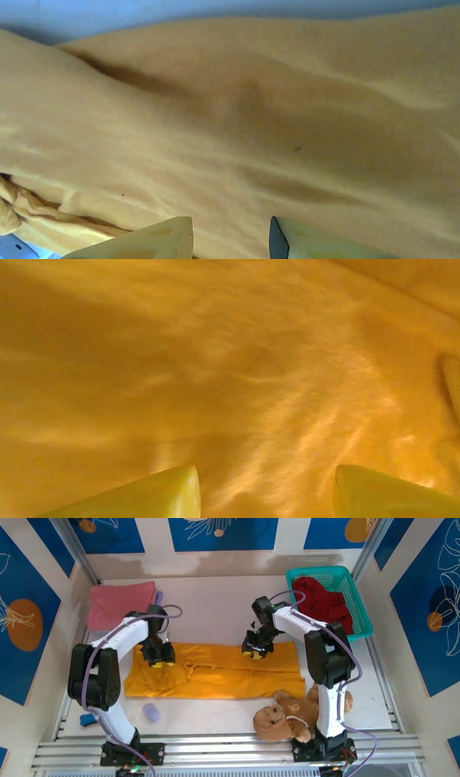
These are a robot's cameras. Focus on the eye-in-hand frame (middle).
Move the end effector until it points at the rumpled orange cloth located at (270, 299) — how far in each direction, sideways and vertical? Use a full sentence. Answer: The in-plane displacement between the gripper axis and the rumpled orange cloth located at (270, 299) amounts to 0.1 cm right and 3.5 cm up.
Depth estimate for the rumpled orange cloth located at (270, 299), please. Use a full sentence. Answer: As far as I can tell, the rumpled orange cloth located at (270, 299) is 10.8 cm from the camera.
